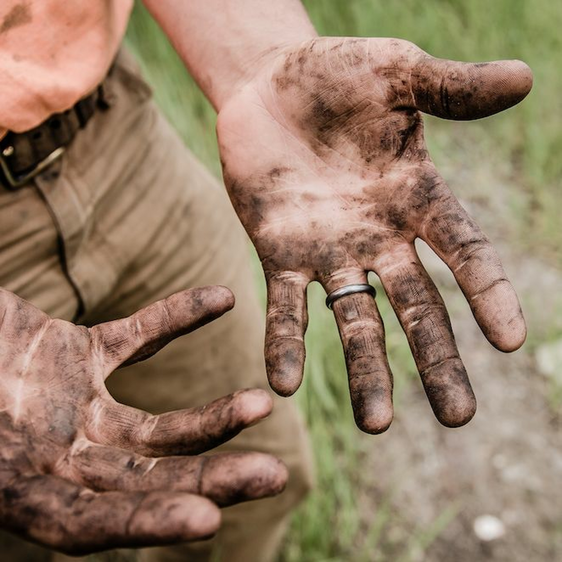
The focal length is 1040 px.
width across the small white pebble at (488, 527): 0.023 m
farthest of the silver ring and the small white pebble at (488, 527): the small white pebble
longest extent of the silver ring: 0.023 m
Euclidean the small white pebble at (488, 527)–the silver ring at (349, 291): 0.309 m
